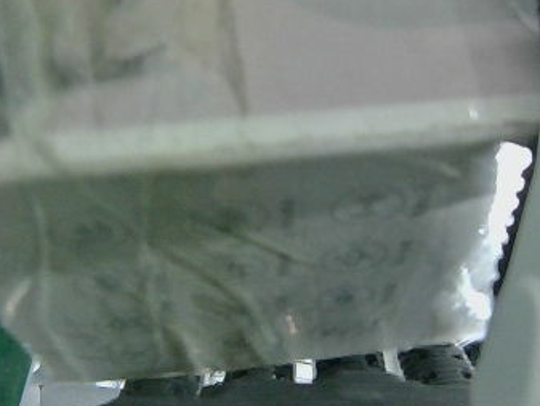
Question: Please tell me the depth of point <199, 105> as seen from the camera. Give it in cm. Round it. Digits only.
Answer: 8

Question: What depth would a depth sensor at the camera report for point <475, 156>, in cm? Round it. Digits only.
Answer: 9

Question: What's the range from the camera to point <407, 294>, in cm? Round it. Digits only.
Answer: 12

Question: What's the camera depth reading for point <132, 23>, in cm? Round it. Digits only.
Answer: 9

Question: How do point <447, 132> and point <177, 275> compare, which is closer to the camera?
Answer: point <447, 132>

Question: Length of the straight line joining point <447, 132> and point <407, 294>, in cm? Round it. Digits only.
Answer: 4

